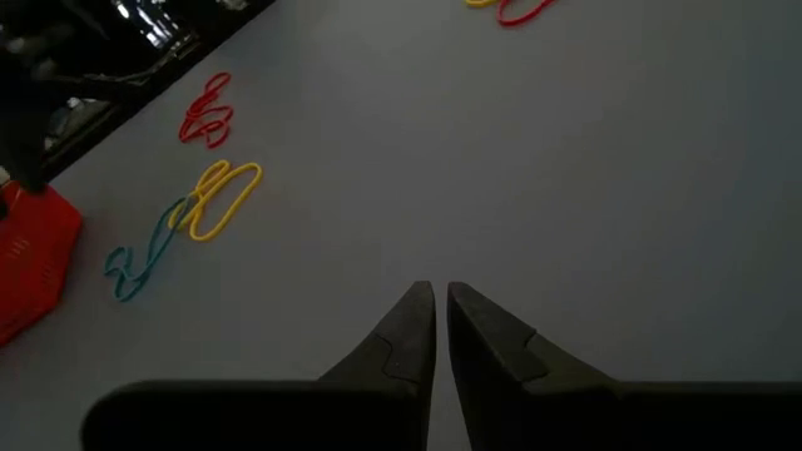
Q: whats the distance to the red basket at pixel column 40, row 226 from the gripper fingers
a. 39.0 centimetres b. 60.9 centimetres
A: a. 39.0 centimetres
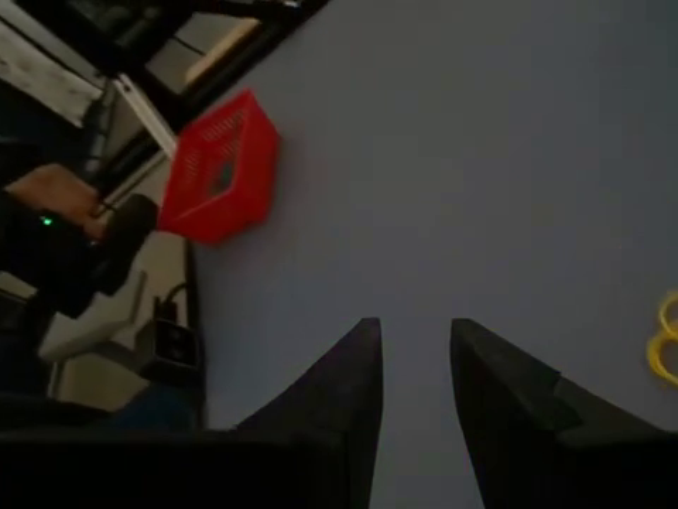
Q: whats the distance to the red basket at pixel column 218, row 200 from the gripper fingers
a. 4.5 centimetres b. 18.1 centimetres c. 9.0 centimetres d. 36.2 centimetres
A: d. 36.2 centimetres
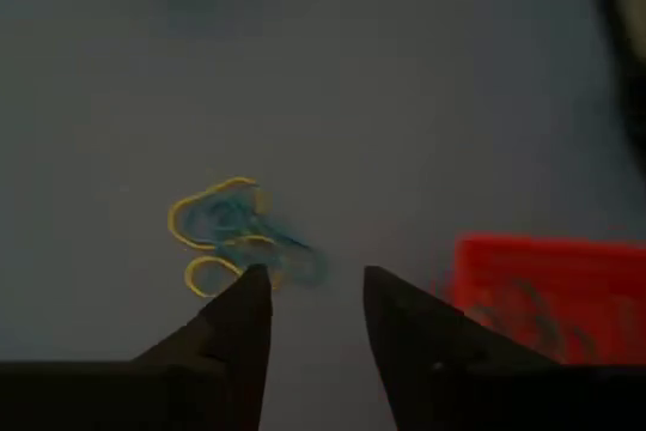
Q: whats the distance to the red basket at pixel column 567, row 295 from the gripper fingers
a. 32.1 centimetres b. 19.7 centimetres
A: b. 19.7 centimetres
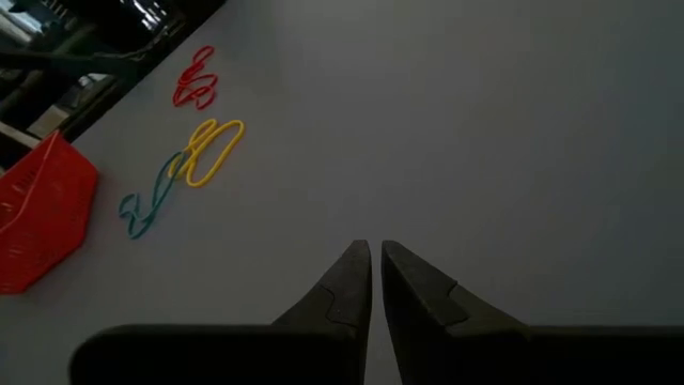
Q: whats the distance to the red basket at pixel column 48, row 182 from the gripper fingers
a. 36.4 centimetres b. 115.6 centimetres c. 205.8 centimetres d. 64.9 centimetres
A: a. 36.4 centimetres
